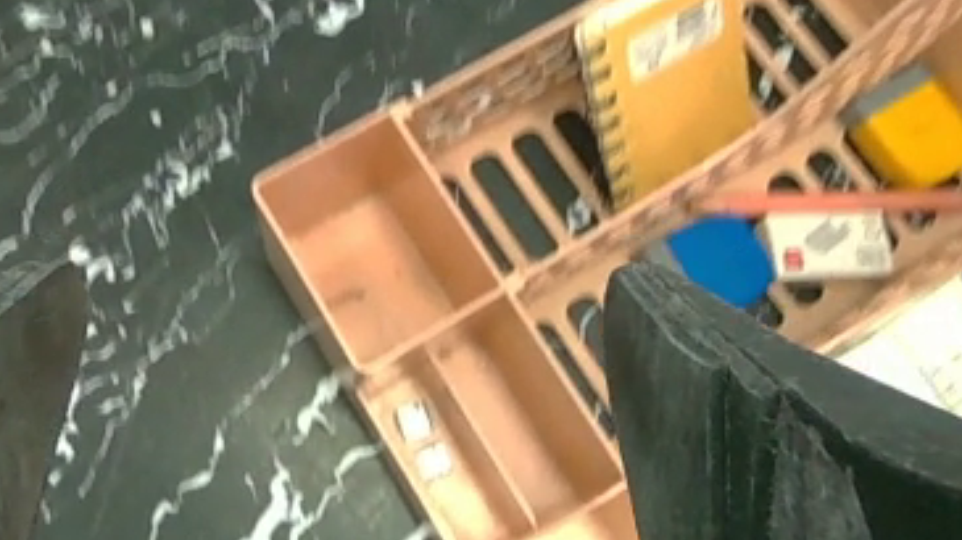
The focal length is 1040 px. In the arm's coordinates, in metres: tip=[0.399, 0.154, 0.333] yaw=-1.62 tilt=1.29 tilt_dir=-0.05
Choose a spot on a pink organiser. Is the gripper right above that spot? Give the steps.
Pink organiser: at (784, 209)
Going straight down, the gripper lands at: (331, 501)
Gap right in the picture ≈ 0.204 m
Gap up in the picture ≈ 0.124 m
Picture right, in the arm's axes = (cos(yaw), sin(yaw)) = (cos(-1.62), sin(-1.62)) = (-0.049, -0.999)
Picture up, in the arm's axes = (-sin(yaw), cos(yaw)) = (0.999, -0.049)
Move = gap right × picture right + gap up × picture up = 0.204 × (-0.049, -0.999) + 0.124 × (0.999, -0.049) = (0.114, -0.210) m
Goal = tip + move = (0.399, 0.154) + (0.114, -0.210) = (0.513, -0.056) m
Distance to move = √(0.114² + (-0.210)²) = 0.239 m
Lined up (within 0.02 m)? 0.239 ≥ 0.02, so no
